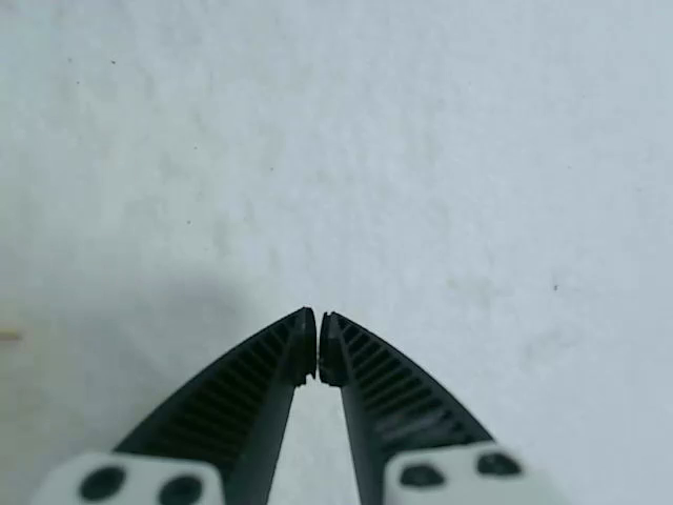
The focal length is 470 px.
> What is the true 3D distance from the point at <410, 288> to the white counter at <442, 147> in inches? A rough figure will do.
3 in
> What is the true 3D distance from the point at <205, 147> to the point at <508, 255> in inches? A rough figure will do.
6 in
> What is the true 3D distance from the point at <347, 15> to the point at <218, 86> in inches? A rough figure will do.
3 in
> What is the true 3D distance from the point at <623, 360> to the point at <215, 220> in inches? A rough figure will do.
8 in
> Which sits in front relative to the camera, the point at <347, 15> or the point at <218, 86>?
the point at <218, 86>
